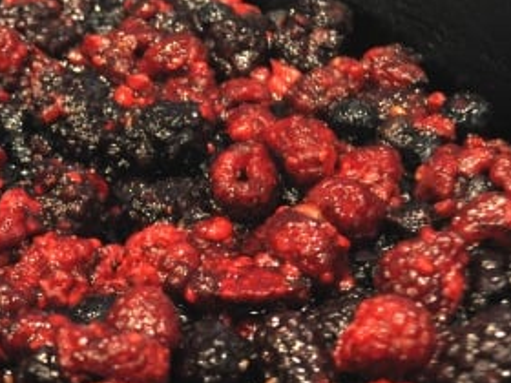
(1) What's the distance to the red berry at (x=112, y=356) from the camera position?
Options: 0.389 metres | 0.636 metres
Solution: 0.389 metres
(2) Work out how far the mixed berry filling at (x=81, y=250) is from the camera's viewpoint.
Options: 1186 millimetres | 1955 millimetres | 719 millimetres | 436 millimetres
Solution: 436 millimetres
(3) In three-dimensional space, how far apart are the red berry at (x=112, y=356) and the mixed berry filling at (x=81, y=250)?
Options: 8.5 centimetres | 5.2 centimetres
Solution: 5.2 centimetres
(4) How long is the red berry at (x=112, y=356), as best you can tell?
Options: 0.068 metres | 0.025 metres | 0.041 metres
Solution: 0.025 metres
